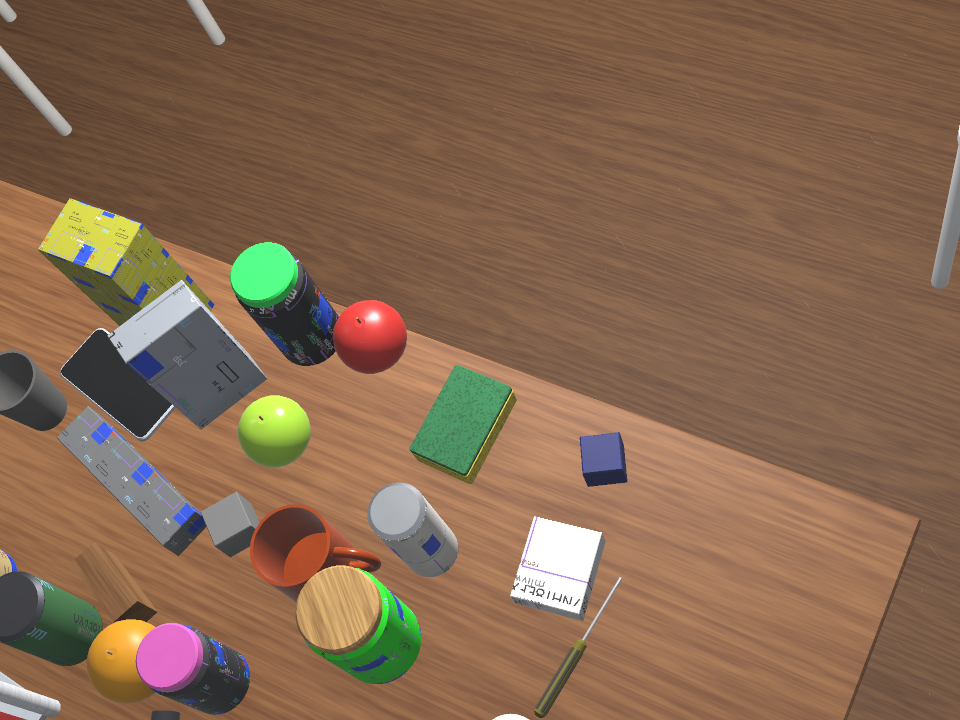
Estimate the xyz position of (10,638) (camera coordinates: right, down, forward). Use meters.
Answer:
(-0.428, 0.254, 1.193)

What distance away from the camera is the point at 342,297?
2479 millimetres

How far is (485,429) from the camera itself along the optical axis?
127.3 cm

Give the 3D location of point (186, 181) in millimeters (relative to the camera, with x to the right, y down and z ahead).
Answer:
(-598, -364, 2672)

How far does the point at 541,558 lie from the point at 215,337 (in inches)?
15.02

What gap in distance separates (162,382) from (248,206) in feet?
4.54

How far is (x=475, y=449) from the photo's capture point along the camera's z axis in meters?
1.27

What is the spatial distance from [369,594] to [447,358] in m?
0.31

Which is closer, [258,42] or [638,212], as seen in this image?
[638,212]

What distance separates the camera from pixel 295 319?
1.29 meters

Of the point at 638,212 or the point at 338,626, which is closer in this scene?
the point at 338,626

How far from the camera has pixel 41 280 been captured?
1.50 metres

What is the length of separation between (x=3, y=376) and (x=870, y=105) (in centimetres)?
165.9

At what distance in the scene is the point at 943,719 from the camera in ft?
6.41

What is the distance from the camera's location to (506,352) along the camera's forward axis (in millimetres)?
2358

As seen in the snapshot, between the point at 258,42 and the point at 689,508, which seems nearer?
the point at 689,508

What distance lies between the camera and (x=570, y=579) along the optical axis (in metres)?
1.20
